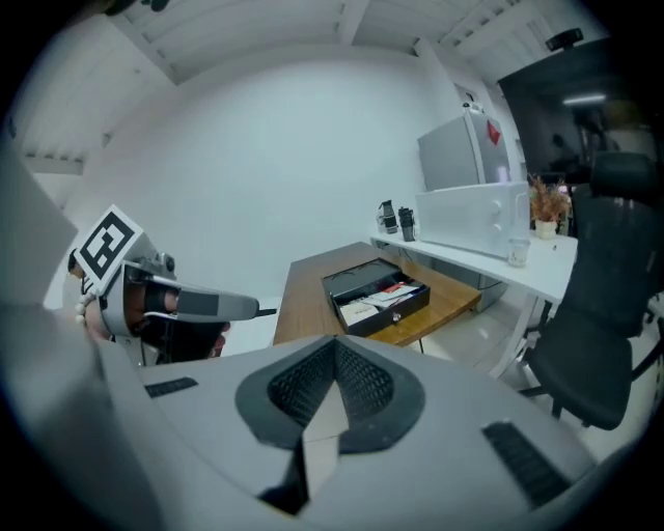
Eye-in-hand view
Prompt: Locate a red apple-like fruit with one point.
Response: No red apple-like fruit in view, so I can't say.

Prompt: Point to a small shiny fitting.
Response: (x=396, y=316)

